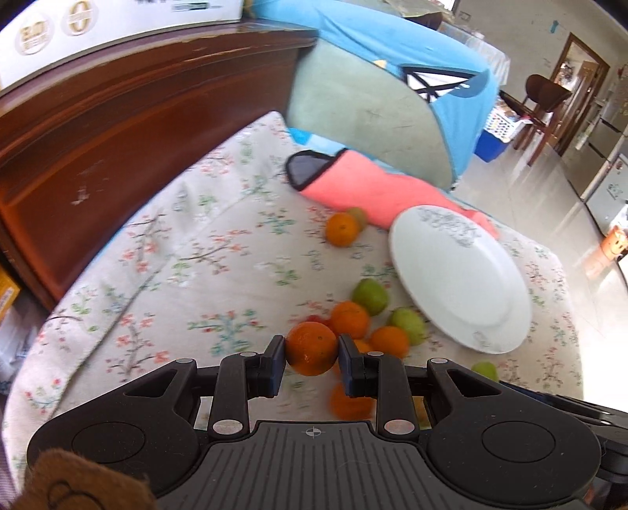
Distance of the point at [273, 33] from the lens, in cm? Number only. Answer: 25.2
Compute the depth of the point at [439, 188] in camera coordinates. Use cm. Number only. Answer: 45.9
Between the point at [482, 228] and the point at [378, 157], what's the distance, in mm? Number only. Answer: 212
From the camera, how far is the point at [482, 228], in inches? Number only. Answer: 14.4
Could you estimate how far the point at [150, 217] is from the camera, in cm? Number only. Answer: 22.7
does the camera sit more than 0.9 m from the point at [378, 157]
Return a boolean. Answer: false
